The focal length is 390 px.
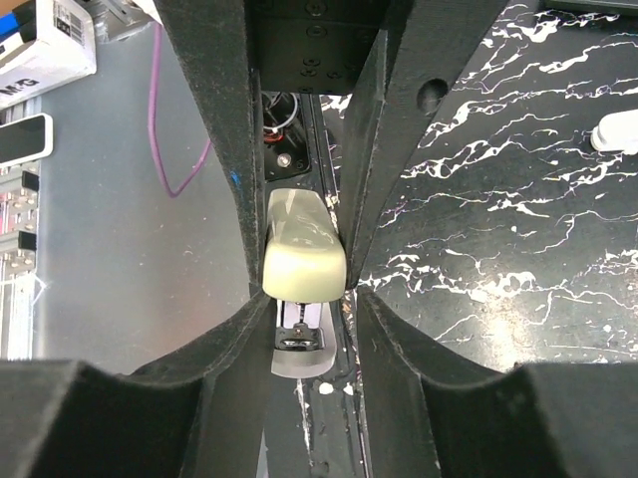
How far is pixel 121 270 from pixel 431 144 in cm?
48.2

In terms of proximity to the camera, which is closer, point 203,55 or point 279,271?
point 203,55

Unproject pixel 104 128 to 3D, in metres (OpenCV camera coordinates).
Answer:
(-0.366, -0.194, 0.658)

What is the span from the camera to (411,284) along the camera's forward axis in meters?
0.47

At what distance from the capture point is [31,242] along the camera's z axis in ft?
2.12

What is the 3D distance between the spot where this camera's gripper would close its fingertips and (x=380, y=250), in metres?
0.34

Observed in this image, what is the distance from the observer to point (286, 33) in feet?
0.40

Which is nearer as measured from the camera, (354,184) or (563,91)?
(354,184)

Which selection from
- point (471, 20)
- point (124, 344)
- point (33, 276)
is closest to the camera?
point (471, 20)

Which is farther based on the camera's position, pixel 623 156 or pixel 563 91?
pixel 563 91

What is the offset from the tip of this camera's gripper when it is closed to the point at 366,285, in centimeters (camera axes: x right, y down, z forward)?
(5.9, 3.2, 33.1)

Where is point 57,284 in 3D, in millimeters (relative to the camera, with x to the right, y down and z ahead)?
(-421, 66, 621)

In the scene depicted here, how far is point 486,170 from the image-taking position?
467 mm

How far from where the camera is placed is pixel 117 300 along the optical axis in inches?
22.92

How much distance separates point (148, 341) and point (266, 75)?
1.660 feet

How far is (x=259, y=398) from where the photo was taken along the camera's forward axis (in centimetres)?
10.7

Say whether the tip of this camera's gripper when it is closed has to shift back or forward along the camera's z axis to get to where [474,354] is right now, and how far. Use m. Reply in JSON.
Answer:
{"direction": "forward", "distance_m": 0.283}

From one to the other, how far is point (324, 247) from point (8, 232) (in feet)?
2.38

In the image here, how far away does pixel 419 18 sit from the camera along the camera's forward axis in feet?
0.29

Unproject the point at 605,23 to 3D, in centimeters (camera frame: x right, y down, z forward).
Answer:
(34.2, -26.2, 46.2)

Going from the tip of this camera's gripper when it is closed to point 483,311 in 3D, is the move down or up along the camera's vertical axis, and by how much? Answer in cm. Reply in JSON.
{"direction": "down", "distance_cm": 5.7}

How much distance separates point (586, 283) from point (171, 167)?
569mm

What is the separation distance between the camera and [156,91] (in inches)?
25.21

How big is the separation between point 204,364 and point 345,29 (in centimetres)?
10.3

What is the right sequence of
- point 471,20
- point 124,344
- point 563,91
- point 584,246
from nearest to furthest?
point 471,20
point 584,246
point 563,91
point 124,344

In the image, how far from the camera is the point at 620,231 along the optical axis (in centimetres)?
41.5

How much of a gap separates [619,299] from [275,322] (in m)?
0.42
